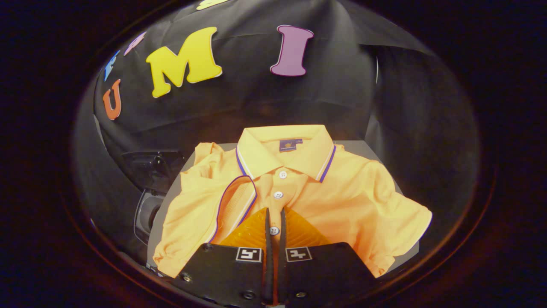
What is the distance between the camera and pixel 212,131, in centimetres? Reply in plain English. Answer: From the lens, pixel 212,131 is about 58.3 centimetres away.
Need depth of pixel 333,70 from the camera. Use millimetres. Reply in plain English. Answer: Along the camera's viewing axis, pixel 333,70 is 404 millimetres out.
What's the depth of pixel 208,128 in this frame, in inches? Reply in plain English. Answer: The camera is separated from pixel 208,128 by 22.5 inches.
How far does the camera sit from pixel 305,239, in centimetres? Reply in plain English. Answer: The depth of pixel 305,239 is 7.7 centimetres.
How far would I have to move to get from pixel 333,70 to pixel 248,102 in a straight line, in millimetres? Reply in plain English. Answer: The distance separating pixel 333,70 and pixel 248,102 is roughly 382 millimetres.
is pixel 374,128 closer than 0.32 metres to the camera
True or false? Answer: False
